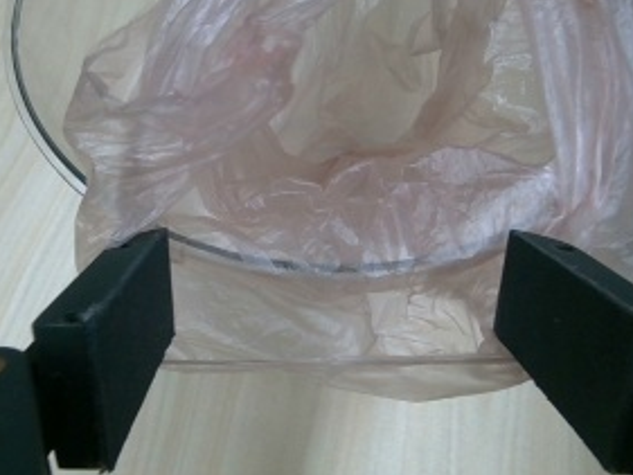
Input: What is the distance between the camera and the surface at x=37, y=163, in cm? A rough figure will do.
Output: About 28 cm
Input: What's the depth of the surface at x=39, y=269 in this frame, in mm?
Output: About 258 mm
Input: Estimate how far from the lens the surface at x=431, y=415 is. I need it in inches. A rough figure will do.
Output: About 9 in
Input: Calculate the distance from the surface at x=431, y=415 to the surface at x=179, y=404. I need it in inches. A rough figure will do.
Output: About 5 in
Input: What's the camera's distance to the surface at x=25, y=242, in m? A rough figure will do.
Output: About 0.26 m
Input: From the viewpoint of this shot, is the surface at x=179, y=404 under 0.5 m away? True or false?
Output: True
